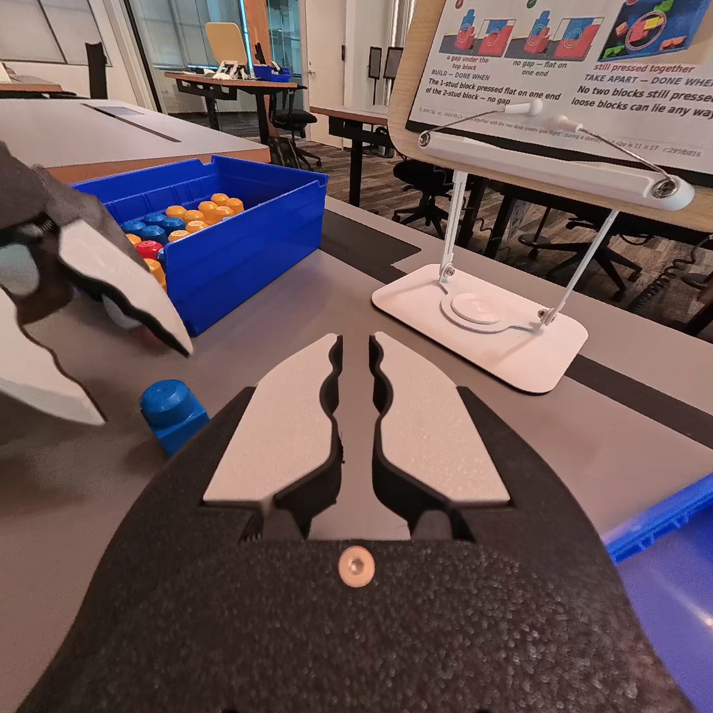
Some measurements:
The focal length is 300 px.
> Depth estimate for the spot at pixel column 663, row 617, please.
16.5 centimeters
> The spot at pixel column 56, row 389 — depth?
14.7 centimeters
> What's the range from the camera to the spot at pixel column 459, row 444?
7.6 centimeters
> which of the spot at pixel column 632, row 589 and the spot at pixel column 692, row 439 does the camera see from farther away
The spot at pixel column 692, row 439
